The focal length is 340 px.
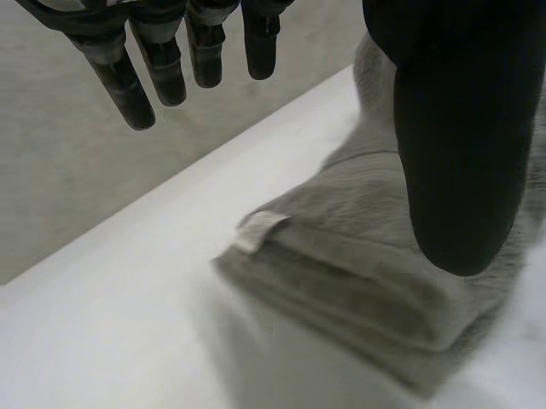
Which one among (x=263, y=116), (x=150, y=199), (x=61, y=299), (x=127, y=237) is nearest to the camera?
(x=61, y=299)

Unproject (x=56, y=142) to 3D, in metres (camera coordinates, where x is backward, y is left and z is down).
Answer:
(-0.601, 0.393, -0.117)

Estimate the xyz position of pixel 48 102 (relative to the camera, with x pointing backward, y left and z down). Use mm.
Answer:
(-584, 397, -185)

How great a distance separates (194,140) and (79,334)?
1.516ft

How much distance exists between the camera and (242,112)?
0.76m

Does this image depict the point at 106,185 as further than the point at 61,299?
Yes

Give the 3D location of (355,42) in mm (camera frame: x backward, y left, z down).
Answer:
(-864, -211, -430)

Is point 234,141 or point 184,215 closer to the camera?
point 184,215

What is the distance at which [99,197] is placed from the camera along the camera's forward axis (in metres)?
0.65

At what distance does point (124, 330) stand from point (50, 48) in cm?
51.6

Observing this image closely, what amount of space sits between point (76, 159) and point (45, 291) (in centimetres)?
25.9

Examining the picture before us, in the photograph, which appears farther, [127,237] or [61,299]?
[127,237]

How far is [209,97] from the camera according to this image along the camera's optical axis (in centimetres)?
71.5

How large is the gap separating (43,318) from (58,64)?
1.425ft

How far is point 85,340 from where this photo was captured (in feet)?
1.12

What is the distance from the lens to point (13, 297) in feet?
1.69

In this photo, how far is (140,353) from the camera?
0.31 m

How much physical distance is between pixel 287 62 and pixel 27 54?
0.51 metres

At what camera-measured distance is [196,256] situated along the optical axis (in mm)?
405

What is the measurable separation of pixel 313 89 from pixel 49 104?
0.55 m

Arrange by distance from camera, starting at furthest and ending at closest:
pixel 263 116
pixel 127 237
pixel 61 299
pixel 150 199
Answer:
pixel 263 116 → pixel 150 199 → pixel 127 237 → pixel 61 299

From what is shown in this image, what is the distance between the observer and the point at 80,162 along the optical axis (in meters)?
0.62

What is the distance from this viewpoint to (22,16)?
0.55m
